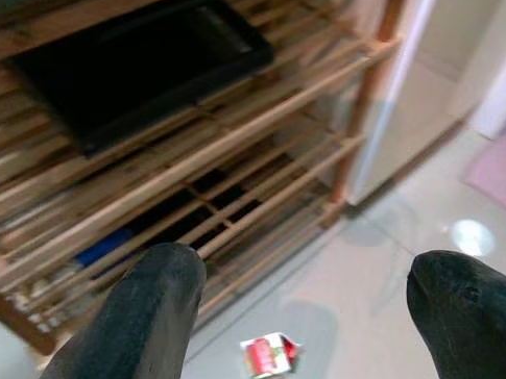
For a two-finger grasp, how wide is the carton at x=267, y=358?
9.6 centimetres.
